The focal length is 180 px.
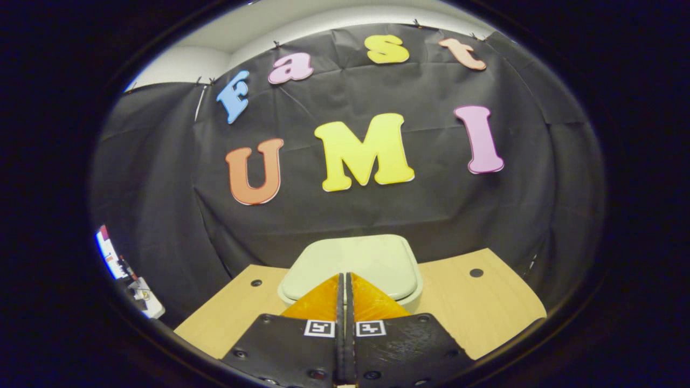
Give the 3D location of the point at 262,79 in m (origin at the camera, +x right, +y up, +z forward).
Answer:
(-0.433, 0.698, 0.588)

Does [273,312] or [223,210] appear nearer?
[273,312]

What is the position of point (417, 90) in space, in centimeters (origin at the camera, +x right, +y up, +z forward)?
(28.1, 48.9, 50.6)

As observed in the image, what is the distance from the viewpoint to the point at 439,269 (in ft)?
1.813

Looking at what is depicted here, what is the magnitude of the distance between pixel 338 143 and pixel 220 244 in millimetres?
889

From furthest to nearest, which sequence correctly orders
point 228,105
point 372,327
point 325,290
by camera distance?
point 228,105, point 325,290, point 372,327

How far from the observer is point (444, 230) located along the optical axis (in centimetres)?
60.1

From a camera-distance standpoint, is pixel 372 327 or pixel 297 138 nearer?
pixel 372 327

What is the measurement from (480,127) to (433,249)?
593 millimetres

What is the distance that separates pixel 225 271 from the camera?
77.0 centimetres

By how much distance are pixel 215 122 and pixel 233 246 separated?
0.797m

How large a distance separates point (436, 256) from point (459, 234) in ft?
0.474

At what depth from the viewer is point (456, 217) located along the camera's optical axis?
57.7cm

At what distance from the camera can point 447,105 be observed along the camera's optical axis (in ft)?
1.586

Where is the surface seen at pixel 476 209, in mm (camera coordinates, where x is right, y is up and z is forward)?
(522, -49, 544)

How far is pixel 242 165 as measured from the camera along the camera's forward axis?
2.207ft

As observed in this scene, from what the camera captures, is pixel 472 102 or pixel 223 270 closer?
pixel 472 102

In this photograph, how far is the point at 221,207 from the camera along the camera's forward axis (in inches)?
27.30

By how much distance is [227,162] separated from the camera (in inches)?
26.71

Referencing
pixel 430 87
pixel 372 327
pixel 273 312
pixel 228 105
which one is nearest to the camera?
pixel 372 327

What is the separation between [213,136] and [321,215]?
77.1cm

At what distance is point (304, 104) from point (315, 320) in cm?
77.9

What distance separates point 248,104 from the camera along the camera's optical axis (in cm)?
62.3
